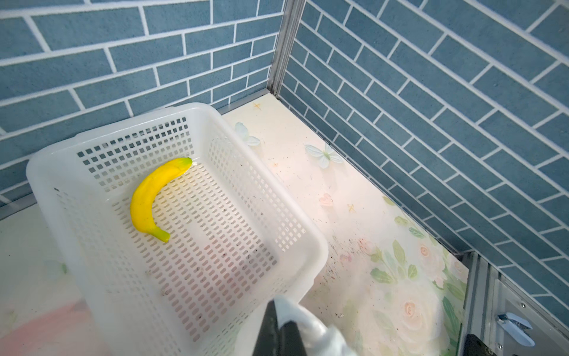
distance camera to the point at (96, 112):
13.0 in
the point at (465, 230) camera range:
20.6 in
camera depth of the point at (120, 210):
13.5 in
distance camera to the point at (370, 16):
16.6 in
